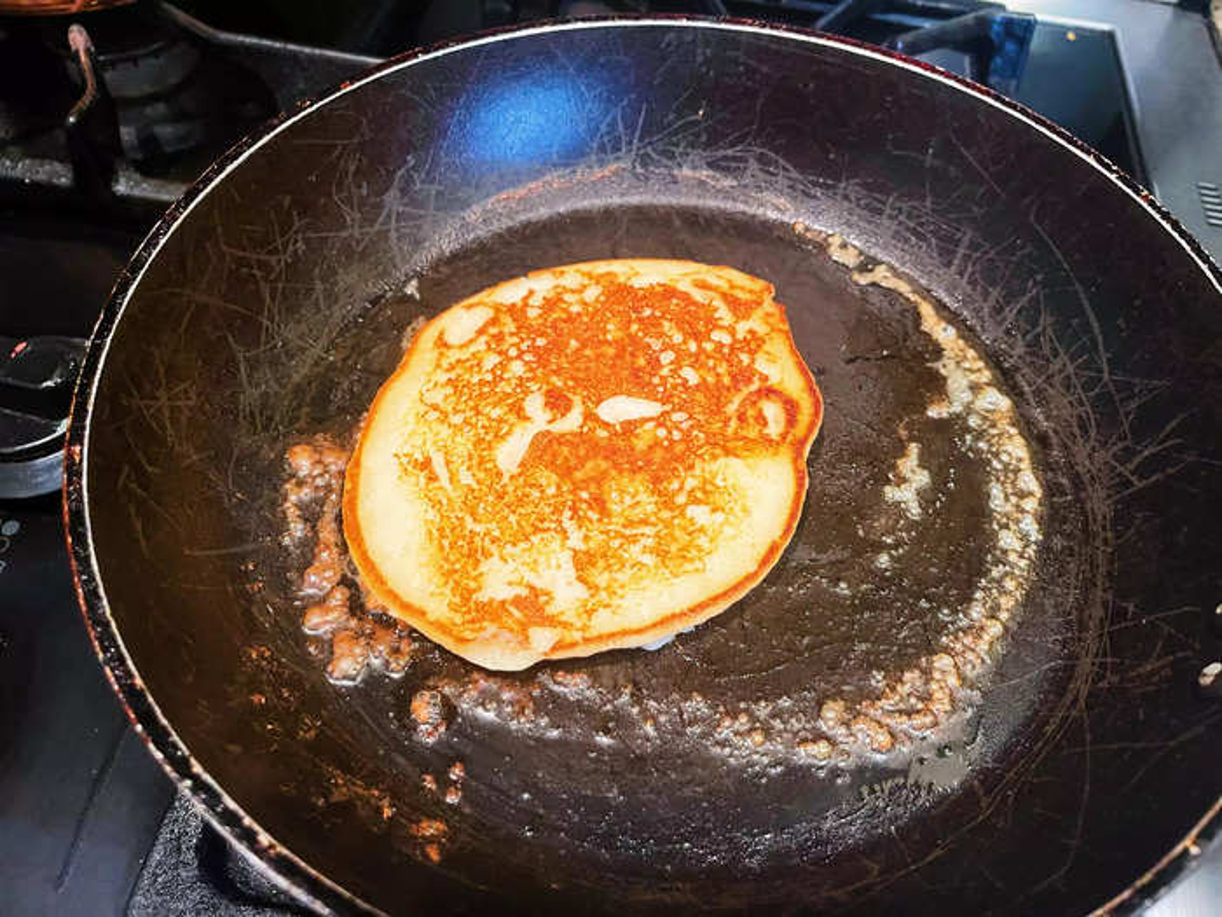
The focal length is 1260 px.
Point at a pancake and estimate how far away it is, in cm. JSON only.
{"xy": [582, 461], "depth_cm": 32.9}
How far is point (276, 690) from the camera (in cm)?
29.9
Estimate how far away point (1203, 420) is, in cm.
33.0
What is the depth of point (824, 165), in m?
0.39
